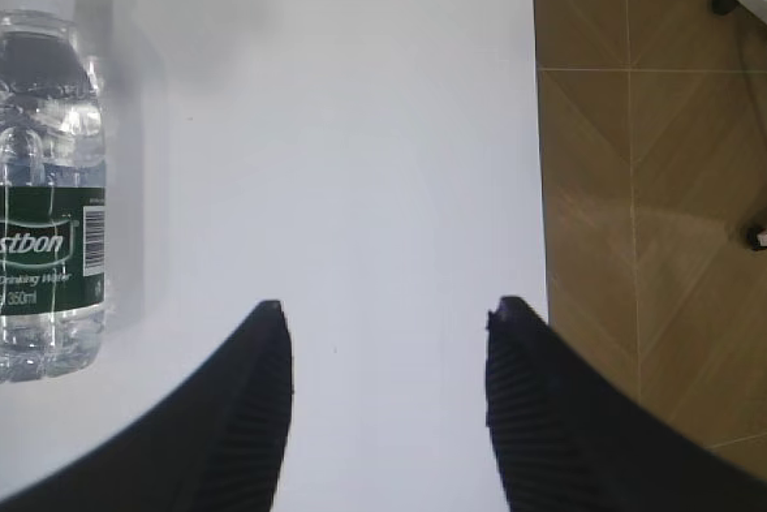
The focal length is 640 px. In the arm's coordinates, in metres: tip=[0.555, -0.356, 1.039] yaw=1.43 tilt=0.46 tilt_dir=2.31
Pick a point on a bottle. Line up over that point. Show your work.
Bottle: pixel (39, 132)
Spot straight below the gripper: (242, 195)
Gap right in the image ≈ -0.089 m
Gap up in the image ≈ 0.035 m
Image right, in the arm's axes = (cos(yaw), sin(yaw)) = (cos(1.43), sin(1.43)) = (0.140, 0.990)
Image up, in the arm's axes = (-sin(yaw), cos(yaw)) = (-0.990, 0.140)
Move = gap right * image right + gap up * image up = -0.089 * (0.140, 0.990) + 0.035 * (-0.990, 0.140) = (-0.047, -0.083) m
Target = tip + move = (0.555, -0.356) + (-0.047, -0.083) = (0.508, -0.439) m
Distance to move = sqrt((-0.047)^2 + (-0.083)^2) = 0.095 m
Lined up to begin with (within 0.02 m)? 0.095 >= 0.02, so no
